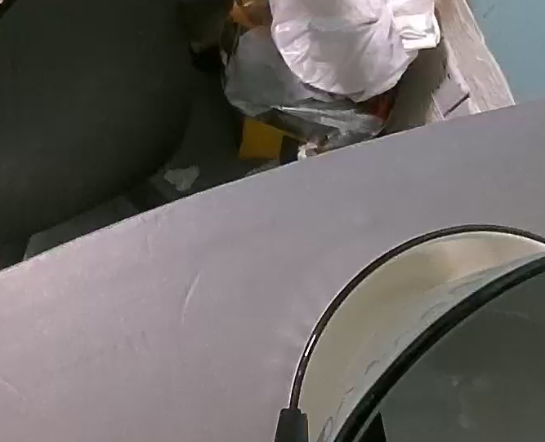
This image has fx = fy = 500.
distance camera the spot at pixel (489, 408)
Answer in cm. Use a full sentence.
From the viewpoint of this photo, the spot at pixel (489, 408) is 12.0 centimeters away.
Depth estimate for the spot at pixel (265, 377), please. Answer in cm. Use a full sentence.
The range from the camera to the spot at pixel (265, 377) is 17.8 centimeters.
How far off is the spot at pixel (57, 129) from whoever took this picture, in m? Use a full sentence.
Looking through the camera, the spot at pixel (57, 129) is about 0.417 meters away.
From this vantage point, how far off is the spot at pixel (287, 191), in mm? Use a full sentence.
In camera coordinates, the spot at pixel (287, 191) has a depth of 189 millimeters.
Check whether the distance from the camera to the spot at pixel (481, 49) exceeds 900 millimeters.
no
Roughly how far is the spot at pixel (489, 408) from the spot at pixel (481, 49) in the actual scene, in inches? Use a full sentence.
The direct distance between the spot at pixel (489, 408) and the spot at pixel (481, 49) works out to 19.9 inches.
